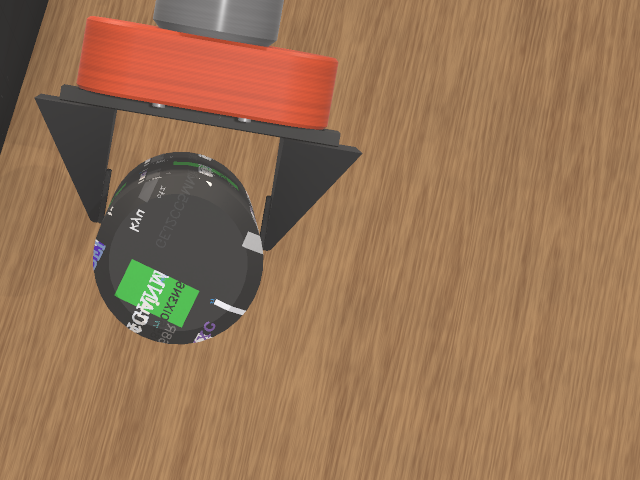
Question: what is the distance from camera to pixel (367, 370) minus the distance to the jar at (179, 249)
Answer: 1.11 m.

Question: Given pixel (142, 62) and pixel (142, 442), return the one closer to the camera.
Answer: Pixel (142, 62).

Question: What's the z-distance of pixel (204, 317) from the camera?
Answer: 0.72 m.

Question: How far does pixel (453, 277) lie from the point of view of this shot?
Answer: 1.87 m.

Question: Am I right that pixel (61, 150) is closer to the camera than pixel (572, 357), or not?
Answer: Yes.

Question: Any idea how far pixel (367, 370) is from the jar at (179, 249)?
Answer: 1.12 m.

